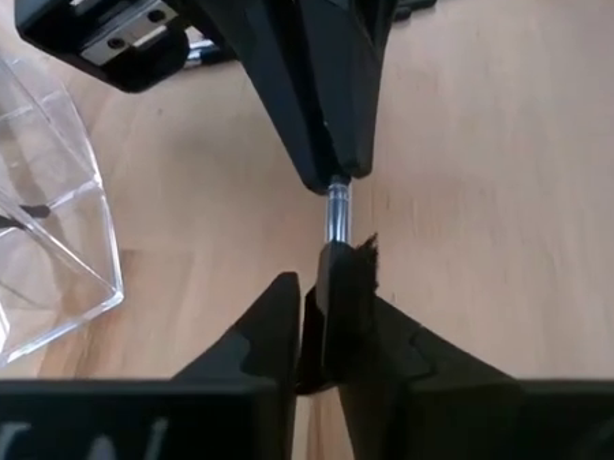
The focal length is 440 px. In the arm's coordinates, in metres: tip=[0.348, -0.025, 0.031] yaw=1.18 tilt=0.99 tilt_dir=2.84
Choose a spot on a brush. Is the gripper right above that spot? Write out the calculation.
Brush: at (337, 219)
Going straight down, the gripper lands at: (325, 351)
Error right in the image ≈ 0.007 m
Error up in the image ≈ 0.012 m
Image right, in the arm's axes = (cos(yaw), sin(yaw)) = (cos(1.18), sin(1.18)) = (0.381, 0.925)
Image up, in the arm's axes = (-sin(yaw), cos(yaw)) = (-0.925, 0.381)
Move = error right × image right + error up × image up = 0.007 × (0.381, 0.925) + 0.012 × (-0.925, 0.381) = (-0.008, 0.011) m
Goal = tip + move = (0.348, -0.025) + (-0.008, 0.011) = (0.340, -0.014) m
Distance to move = √((-0.008)² + 0.011²) = 0.014 m
Lined up (within 0.02 m)? 0.014 < 0.02, so yes
